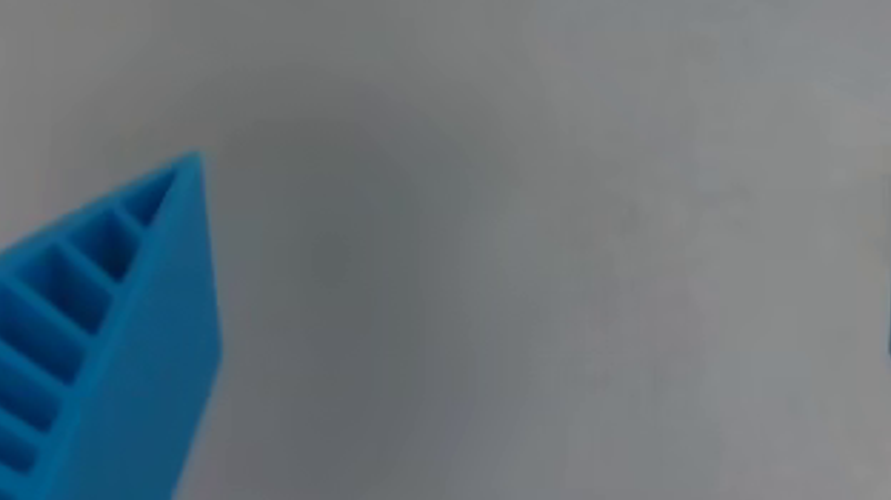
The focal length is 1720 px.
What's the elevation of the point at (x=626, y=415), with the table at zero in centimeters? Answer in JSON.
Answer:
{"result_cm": 0}
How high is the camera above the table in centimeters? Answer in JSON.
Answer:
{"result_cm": 32}
